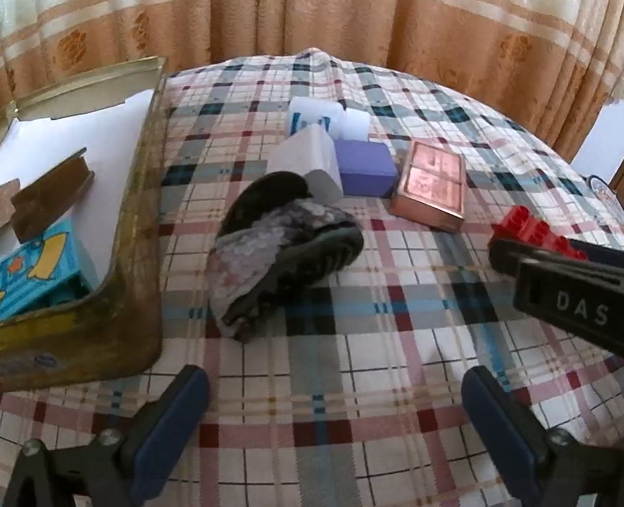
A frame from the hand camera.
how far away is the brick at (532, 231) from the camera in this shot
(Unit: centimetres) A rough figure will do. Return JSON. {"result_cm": 15}
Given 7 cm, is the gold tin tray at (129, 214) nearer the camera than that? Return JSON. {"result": false}
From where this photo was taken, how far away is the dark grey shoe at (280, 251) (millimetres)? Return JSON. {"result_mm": 119}
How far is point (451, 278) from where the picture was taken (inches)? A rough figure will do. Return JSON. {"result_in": 6}
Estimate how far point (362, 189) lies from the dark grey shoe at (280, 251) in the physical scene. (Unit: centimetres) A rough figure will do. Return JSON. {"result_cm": 9}
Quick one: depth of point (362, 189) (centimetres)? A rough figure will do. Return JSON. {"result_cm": 18}
